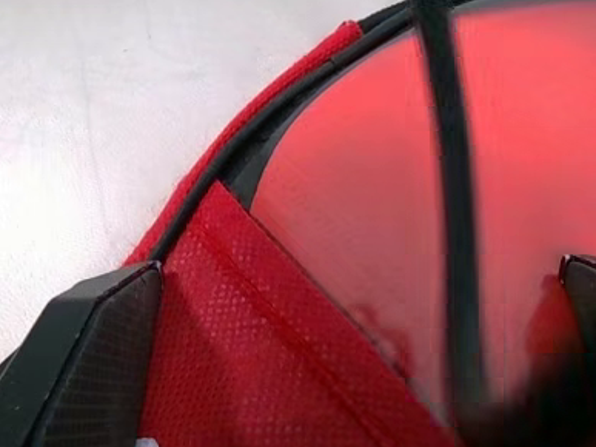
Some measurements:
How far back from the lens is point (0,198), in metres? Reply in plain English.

Point (0,198) is at a depth of 0.120m.

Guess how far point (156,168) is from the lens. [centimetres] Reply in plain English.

Point (156,168) is at a depth of 12.8cm.

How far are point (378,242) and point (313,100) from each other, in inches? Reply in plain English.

Point (313,100) lies at a distance from point (378,242) of about 1.4in.

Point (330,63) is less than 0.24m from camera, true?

Yes.

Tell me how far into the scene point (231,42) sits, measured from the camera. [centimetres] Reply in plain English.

Point (231,42) appears at a camera distance of 14.9cm.

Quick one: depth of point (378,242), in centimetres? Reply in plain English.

The distance between the lens and point (378,242) is 10.4cm.

